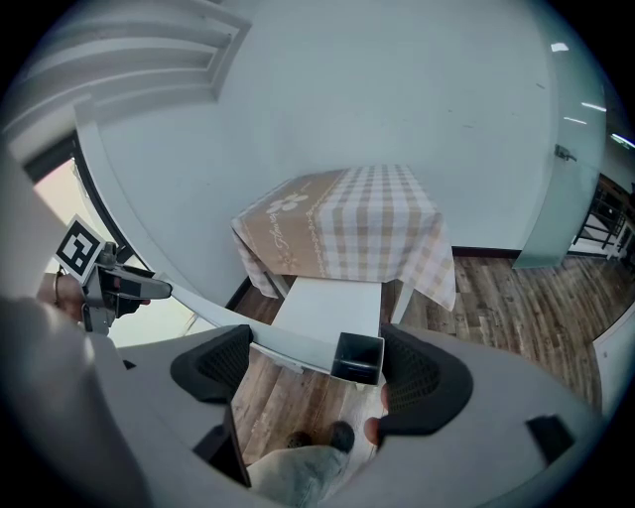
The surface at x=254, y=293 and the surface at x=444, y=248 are 1.337 m apart.
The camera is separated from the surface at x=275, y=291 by 0.862 m.
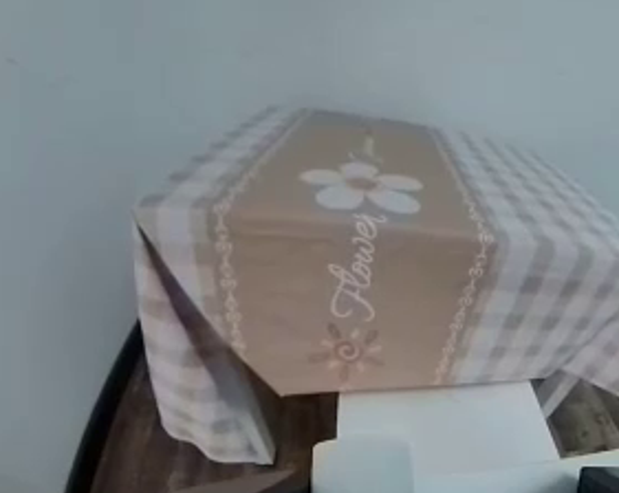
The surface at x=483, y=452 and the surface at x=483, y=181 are 0.473 m apart.
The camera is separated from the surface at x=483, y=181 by 0.530 m.
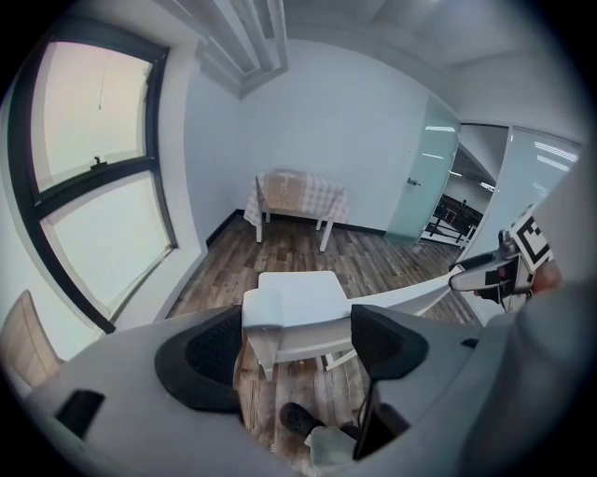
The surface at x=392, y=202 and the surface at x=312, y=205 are 1.498 m apart.
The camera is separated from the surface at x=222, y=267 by 1.138 m.
